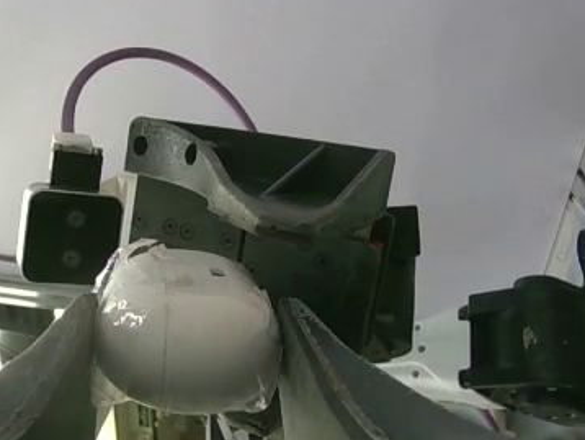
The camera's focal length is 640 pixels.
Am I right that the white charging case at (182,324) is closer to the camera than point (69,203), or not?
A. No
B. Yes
B
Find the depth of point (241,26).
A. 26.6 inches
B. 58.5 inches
A
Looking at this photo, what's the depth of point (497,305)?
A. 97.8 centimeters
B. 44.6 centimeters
B
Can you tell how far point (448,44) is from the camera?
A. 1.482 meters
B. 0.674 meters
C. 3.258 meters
B
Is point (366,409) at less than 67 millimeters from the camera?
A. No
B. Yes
A
